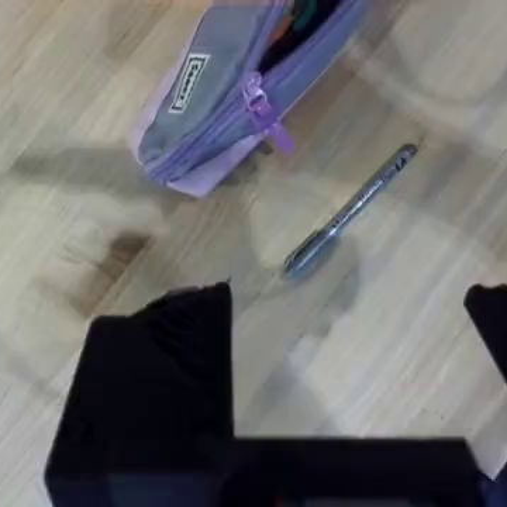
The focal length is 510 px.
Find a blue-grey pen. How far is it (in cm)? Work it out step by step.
Location: (314, 248)
Opposite edges: (286, 276), (416, 147)
Size in pixels = √((416 − 286)² + (276 − 147)²) = 183 px
Actual size ≈ 14.3 cm
Distance from the camera = focal length × actual size ÷ size in pixels = 510 × 14.3 ÷ 183 = 39.9 cm
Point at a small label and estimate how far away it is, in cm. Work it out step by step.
Location: (196, 64)
Opposite edges: (173, 114), (199, 54)
Size in pixels = √((199 − 173)² + (114 − 54)²) = 65 px
Actual size ≈ 4.0 cm
Distance from the camera = focal length × actual size ÷ size in pixels = 510 × 4.0 ÷ 65 = 31.4 cm
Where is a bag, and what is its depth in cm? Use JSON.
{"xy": [264, 44], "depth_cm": 28.3}
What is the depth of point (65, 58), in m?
0.358
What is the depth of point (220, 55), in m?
0.301
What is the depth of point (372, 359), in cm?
41.6
